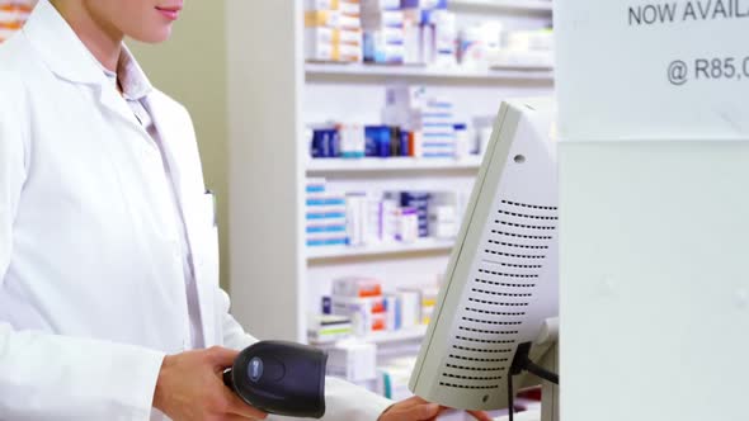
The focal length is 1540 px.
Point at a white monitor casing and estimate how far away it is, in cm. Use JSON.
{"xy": [498, 269], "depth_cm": 157.3}
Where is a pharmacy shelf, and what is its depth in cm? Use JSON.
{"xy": [427, 72], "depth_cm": 390.0}
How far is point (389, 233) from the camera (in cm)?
384.1
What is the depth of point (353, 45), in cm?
370.4
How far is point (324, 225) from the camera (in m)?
3.666
